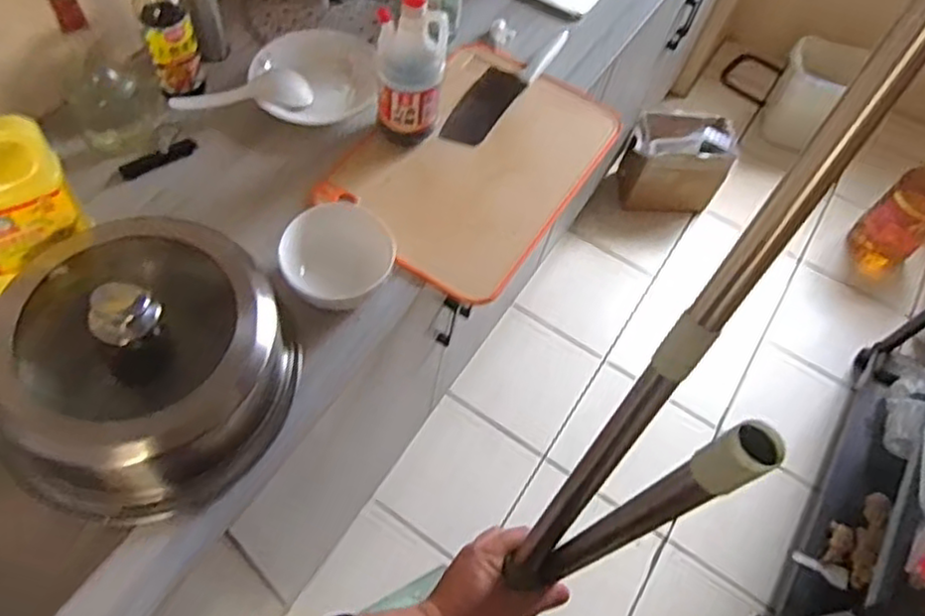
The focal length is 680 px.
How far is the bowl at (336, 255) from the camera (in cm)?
82.4
